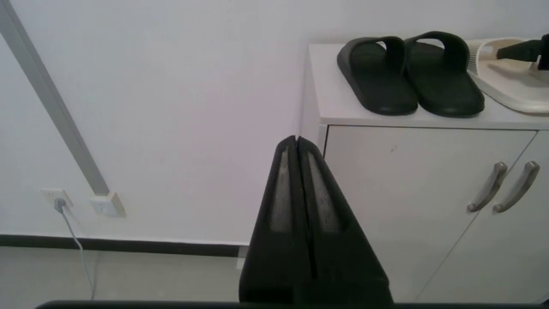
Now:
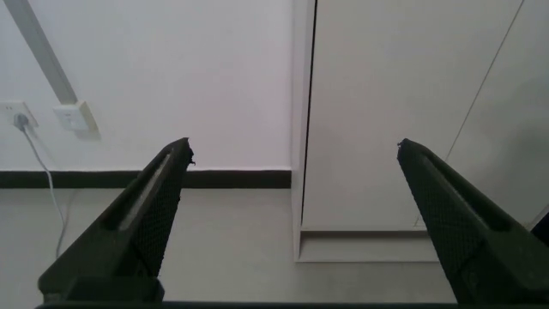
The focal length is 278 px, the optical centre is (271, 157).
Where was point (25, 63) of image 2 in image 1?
[67, 166]
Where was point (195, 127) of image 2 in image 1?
[209, 216]
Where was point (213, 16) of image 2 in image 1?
[231, 147]
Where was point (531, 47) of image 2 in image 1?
[473, 251]
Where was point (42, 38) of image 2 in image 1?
[84, 153]
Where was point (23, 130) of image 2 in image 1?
[61, 211]
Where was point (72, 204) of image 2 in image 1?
[99, 266]
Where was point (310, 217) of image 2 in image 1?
out of view
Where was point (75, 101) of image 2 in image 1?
[107, 193]
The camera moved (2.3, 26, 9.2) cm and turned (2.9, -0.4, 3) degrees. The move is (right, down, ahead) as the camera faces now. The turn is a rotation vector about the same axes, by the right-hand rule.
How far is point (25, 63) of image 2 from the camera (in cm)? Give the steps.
Match in image 1: (67, 166)
Lens distortion: small
With the camera's turn undone = (67, 166) rotated by (-2.9, 0.4, -3) degrees = (70, 191)
Parallax in y = 191 − 63 = 128 px
Pixels from centre = 191 − 157 = 34 px
Depth = (focal length × move down − pixels from centre × move ahead) / parallax = (278 × 26 − 34 × 9.2) / 128 = (7228 − 312.8) / 128 = 6915.2 / 128 = 54.0 cm
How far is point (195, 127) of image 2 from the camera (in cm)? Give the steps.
Match in image 1: (209, 216)
Lens distortion: small
With the camera's turn undone = (209, 216) rotated by (-2.9, 0.4, -3) degrees = (214, 234)
Parallax in y = 234 − 127 = 107 px
Pixels from centre = 234 − 157 = 77 px
Depth = (focal length × move down − pixels from centre × move ahead) / parallax = (278 × 26 − 77 × 9.2) / 107 = (7228 − 708.4) / 107 = 6519.6 / 107 = 60.9 cm
